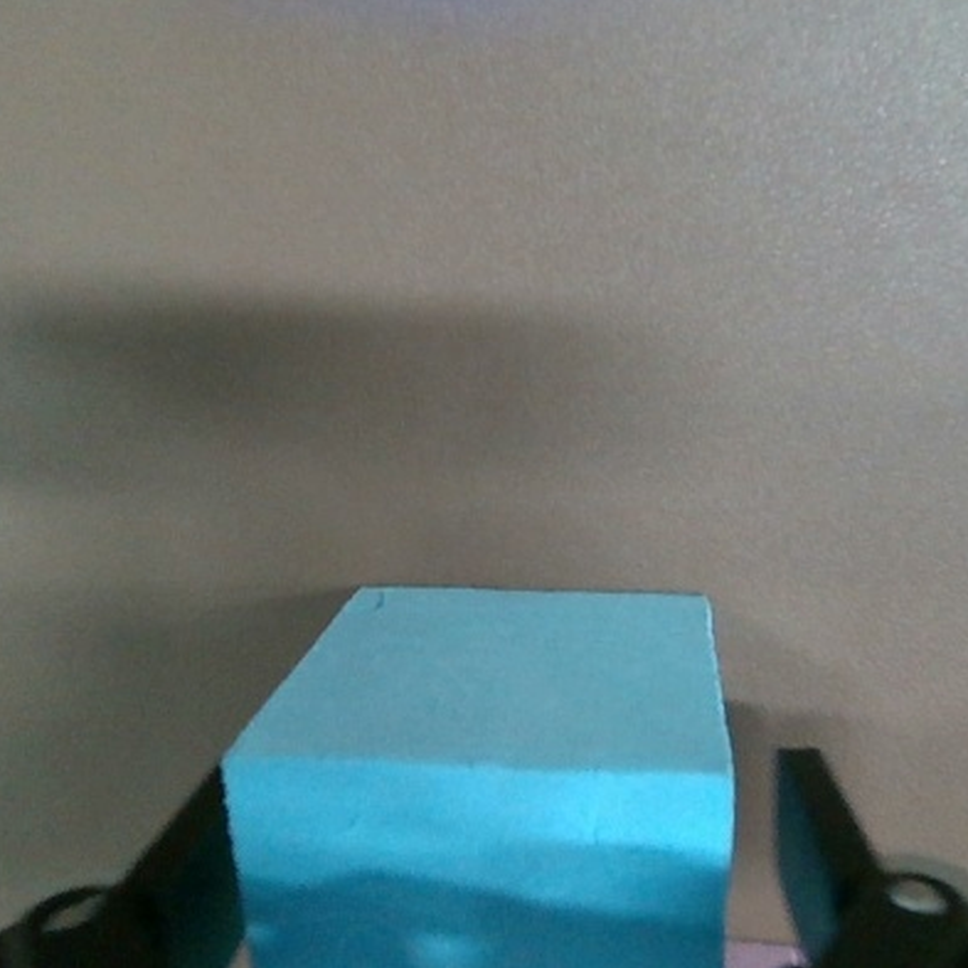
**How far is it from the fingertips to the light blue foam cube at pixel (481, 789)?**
5.7 cm

